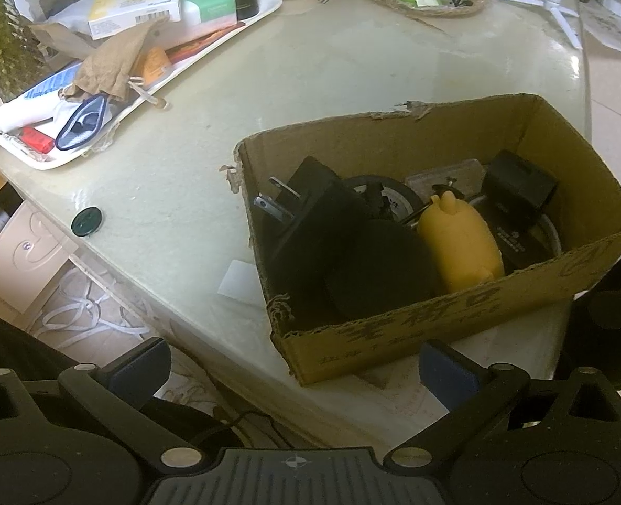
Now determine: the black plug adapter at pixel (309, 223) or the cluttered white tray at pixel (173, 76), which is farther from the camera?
cluttered white tray
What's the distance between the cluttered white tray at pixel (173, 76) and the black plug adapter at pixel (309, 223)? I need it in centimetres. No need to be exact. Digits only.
31
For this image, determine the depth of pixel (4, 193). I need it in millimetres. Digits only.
587
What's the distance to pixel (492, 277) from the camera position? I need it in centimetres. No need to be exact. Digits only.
20
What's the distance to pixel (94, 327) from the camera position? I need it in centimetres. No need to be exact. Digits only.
73
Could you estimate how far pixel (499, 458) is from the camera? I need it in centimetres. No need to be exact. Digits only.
6
